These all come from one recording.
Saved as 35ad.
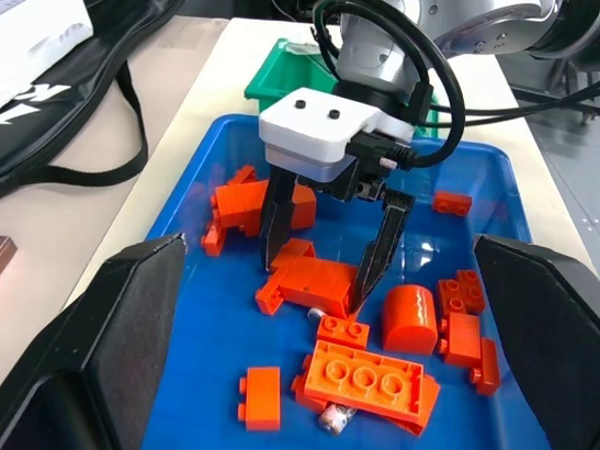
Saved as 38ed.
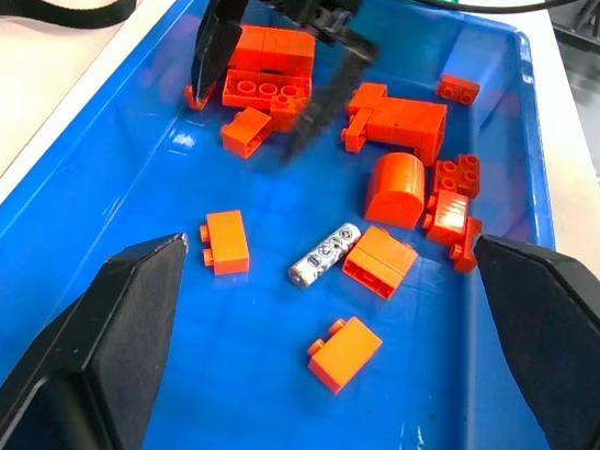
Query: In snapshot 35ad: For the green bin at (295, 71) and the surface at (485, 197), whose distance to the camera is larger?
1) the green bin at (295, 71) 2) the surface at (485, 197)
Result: 1
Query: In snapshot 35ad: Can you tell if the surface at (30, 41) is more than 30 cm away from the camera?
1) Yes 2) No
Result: 1
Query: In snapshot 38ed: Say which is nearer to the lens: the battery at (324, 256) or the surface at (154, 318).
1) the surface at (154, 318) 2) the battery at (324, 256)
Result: 1
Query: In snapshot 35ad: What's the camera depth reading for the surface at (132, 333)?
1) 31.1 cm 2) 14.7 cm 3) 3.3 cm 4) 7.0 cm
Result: 4
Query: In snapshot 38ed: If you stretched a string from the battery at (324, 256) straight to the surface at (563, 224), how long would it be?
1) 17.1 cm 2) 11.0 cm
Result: 1
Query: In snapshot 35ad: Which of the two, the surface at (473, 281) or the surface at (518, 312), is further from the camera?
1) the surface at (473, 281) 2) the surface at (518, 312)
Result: 1
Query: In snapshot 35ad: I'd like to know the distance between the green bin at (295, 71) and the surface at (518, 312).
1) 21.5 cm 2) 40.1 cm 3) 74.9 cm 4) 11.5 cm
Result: 2
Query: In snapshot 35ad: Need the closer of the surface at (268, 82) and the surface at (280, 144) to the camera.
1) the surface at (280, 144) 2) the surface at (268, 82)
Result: 1
